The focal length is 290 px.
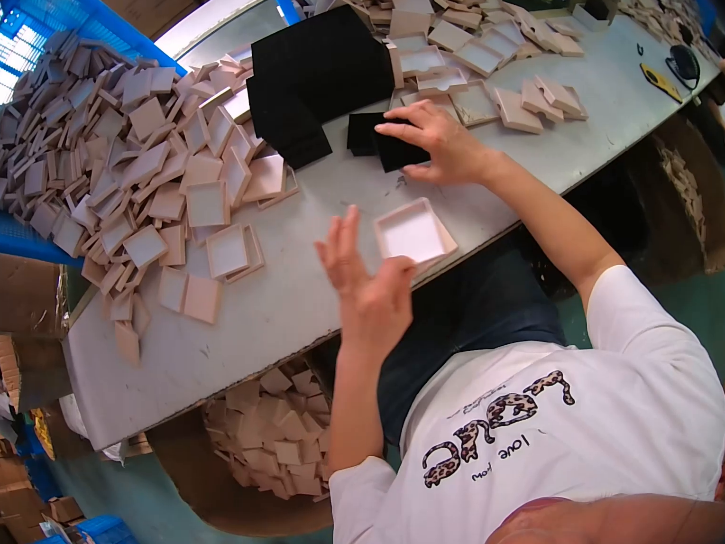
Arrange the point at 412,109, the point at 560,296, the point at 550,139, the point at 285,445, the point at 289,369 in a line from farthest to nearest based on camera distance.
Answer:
the point at 289,369, the point at 285,445, the point at 560,296, the point at 550,139, the point at 412,109

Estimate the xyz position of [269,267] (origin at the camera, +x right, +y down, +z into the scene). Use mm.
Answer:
(-150, -8, 457)

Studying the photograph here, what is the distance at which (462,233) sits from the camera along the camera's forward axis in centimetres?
41.0

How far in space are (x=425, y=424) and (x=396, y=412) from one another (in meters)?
0.193

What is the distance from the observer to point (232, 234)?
0.448 metres

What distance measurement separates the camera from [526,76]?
40.8cm

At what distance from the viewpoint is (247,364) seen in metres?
0.446

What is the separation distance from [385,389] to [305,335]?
209 millimetres

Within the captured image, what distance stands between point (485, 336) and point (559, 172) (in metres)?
0.312

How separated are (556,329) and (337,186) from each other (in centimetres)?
46.9

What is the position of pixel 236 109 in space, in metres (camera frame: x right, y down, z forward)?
(-0.239, -0.314, 0.462)

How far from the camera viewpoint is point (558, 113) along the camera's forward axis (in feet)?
1.225

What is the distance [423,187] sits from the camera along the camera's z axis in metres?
0.432

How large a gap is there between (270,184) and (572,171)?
52.1cm

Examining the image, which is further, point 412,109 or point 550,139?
point 550,139

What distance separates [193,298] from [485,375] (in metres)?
0.491

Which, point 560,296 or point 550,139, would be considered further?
point 560,296

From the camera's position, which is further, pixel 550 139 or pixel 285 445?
pixel 285 445

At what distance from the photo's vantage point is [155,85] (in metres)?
0.432

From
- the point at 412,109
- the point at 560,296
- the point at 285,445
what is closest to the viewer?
the point at 412,109

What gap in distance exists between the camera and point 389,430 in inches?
20.25

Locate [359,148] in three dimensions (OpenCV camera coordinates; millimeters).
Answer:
(-4, -203, 449)

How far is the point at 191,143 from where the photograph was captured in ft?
1.609
